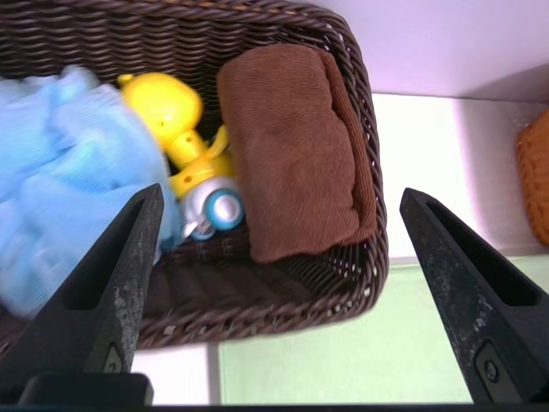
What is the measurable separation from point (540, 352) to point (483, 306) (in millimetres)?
15

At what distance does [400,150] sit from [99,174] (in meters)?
0.287

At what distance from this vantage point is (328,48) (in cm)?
24.3

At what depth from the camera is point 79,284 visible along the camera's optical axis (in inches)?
3.04

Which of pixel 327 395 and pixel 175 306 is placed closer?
pixel 175 306

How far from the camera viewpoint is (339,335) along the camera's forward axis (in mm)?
311

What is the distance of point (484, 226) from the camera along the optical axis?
0.378m

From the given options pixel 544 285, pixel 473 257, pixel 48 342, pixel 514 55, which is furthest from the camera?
pixel 544 285

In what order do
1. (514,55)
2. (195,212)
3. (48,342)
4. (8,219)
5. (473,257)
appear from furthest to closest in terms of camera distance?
(514,55)
(195,212)
(8,219)
(473,257)
(48,342)

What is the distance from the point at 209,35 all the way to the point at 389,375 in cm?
29.9

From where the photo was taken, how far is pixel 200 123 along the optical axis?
0.967 feet

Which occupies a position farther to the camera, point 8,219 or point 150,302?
point 150,302

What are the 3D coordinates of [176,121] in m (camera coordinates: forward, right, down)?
(0.253, -0.068, -0.059)

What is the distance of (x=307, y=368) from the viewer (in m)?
0.298

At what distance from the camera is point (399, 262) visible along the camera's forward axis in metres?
0.339

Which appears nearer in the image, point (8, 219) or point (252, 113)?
point (8, 219)

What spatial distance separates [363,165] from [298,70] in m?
0.069

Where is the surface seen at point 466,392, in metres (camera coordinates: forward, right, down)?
(0.333, 0.170, 0.165)

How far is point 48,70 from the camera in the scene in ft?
0.790

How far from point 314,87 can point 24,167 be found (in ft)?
0.534

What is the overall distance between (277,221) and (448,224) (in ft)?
0.388

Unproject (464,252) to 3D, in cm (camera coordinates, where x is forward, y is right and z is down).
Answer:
(9.8, 4.9, 1.2)

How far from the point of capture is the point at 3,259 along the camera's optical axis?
16.4cm
